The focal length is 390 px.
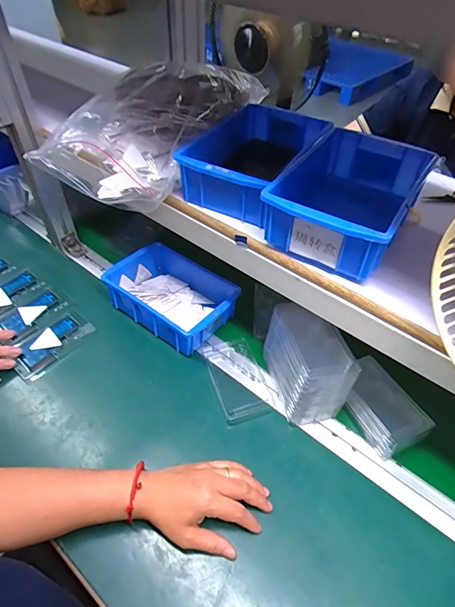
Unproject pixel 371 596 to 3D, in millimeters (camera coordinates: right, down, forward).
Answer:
(153, 312, 413)

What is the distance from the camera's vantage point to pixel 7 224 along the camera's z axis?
2.832 feet

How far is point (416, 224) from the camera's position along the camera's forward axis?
18.80 inches

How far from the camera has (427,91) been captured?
86.3 centimetres

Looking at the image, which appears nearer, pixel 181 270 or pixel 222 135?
pixel 222 135

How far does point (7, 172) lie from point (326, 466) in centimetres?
86.8

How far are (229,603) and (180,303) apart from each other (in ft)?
1.36

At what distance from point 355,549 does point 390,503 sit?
73 mm

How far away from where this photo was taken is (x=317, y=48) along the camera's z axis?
1.00 meters

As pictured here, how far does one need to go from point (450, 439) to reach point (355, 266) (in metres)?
0.37

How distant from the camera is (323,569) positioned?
429mm

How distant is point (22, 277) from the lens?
71.3 centimetres

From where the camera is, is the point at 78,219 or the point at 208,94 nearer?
the point at 208,94

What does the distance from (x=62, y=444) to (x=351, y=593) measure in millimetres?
388

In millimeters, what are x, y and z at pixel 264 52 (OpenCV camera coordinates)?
(98, -669, 1033)

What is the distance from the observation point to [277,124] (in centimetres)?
54.4

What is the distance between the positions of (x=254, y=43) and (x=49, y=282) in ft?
2.72

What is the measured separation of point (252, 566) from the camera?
0.43 metres

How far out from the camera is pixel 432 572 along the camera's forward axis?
42.7 centimetres

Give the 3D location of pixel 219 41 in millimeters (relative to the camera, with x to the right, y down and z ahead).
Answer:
(-25, -773, 1144)

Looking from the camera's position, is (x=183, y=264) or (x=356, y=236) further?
(x=183, y=264)

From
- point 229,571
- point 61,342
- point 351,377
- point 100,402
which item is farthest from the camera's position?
point 61,342

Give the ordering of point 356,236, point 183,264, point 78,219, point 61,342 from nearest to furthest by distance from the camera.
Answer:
point 356,236 → point 61,342 → point 183,264 → point 78,219
